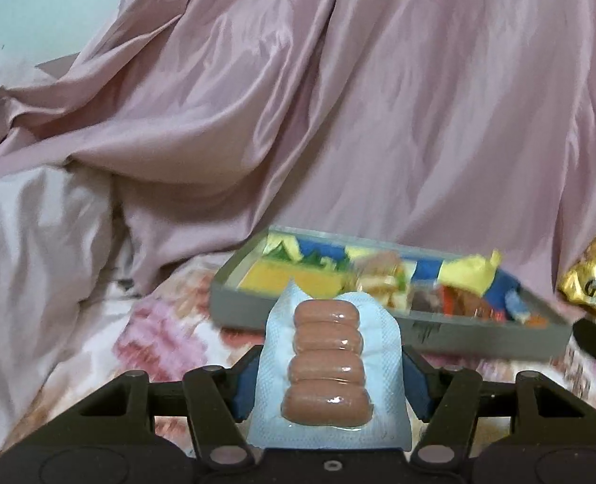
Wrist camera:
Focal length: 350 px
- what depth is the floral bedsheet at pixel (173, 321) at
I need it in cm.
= 31.6
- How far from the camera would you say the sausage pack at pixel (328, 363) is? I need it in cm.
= 12.8
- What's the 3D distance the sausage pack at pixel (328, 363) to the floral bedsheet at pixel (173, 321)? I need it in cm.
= 23.0
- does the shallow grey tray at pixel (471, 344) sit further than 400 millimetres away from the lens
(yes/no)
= No.
